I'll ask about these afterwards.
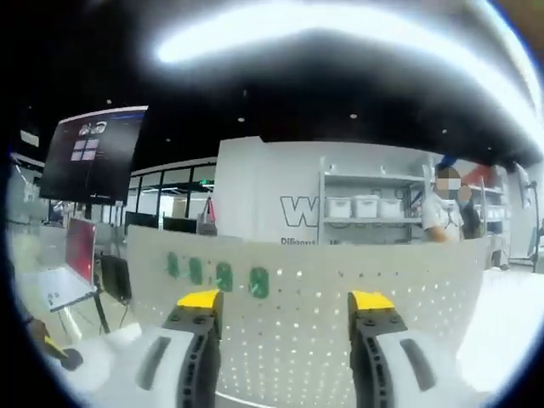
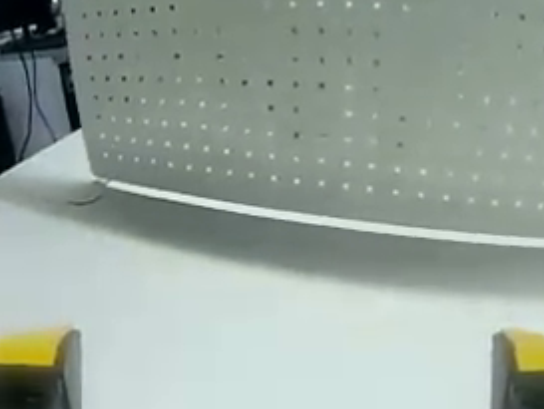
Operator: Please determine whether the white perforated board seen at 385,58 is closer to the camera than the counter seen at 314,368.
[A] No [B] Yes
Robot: A
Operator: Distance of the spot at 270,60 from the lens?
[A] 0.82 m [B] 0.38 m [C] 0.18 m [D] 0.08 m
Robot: B
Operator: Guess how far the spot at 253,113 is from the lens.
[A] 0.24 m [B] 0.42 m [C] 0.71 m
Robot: B
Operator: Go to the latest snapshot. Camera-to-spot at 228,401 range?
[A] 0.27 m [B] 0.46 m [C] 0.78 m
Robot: A
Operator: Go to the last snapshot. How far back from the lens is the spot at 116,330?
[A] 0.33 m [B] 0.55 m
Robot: A
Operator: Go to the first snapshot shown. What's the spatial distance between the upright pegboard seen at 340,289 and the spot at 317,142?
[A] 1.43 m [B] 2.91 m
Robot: B
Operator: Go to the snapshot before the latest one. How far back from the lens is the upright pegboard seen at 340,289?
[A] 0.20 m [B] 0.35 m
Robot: A
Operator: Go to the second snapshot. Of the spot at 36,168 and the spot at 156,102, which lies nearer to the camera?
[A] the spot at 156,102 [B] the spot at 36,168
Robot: A
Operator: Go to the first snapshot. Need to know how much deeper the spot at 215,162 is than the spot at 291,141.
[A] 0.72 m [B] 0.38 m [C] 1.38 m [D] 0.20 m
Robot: A
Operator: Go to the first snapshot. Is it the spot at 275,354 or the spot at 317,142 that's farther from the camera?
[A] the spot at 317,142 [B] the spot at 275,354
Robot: A
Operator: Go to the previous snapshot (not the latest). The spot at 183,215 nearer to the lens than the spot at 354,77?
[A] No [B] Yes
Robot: A
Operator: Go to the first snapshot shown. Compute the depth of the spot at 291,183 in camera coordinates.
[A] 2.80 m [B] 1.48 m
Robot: A
